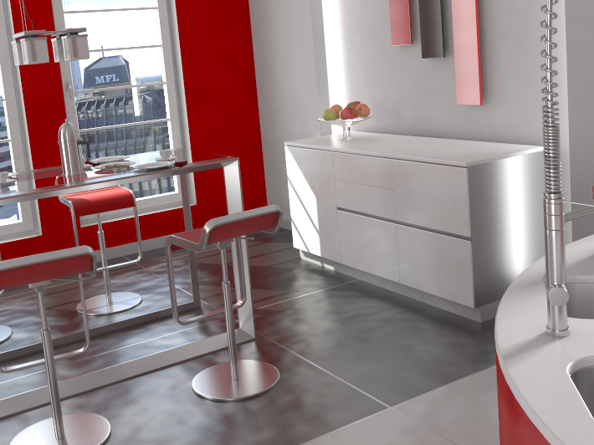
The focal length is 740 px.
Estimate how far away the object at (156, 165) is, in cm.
378.7
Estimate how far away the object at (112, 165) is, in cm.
391.5
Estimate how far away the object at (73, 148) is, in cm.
380.5
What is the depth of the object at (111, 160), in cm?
419.8
